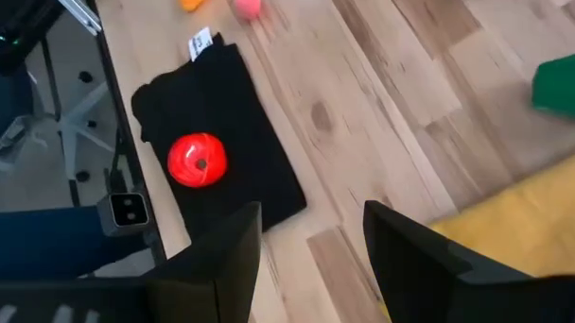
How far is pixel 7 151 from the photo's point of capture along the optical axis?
140.5 cm

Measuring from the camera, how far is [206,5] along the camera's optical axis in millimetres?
389

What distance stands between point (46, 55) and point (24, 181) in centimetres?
89.9

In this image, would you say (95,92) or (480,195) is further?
(95,92)

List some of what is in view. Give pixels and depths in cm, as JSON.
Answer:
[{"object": "red strawberry", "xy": [198, 159], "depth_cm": 30.9}]

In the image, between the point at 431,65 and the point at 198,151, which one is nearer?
the point at 431,65

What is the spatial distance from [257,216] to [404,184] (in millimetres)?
202

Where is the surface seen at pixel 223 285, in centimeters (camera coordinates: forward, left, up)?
(6.3, 1.3, -2.5)

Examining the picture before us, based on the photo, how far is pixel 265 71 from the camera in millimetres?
338

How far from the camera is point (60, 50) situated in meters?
2.068

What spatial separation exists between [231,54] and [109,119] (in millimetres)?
1689

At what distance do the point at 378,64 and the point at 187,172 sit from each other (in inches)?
8.32

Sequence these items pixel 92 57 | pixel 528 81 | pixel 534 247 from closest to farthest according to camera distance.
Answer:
pixel 534 247, pixel 528 81, pixel 92 57

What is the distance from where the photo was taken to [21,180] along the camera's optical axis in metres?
2.135

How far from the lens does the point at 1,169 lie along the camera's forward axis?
4.578ft

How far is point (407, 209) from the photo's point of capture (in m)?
0.260

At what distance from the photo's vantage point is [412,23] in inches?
10.73

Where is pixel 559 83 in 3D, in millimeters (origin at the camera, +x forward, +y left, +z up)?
(198, -176, 51)
